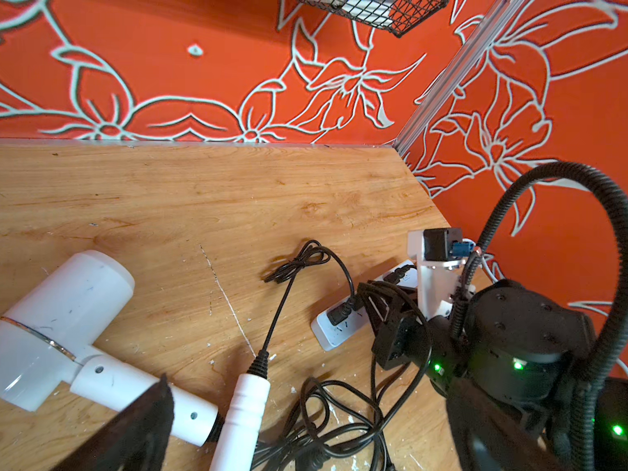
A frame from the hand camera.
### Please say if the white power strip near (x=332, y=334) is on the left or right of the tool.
Right

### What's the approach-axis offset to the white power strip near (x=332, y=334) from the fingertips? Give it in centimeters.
Approx. 20.8cm

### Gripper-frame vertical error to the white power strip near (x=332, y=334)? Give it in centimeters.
Down by 18.2cm

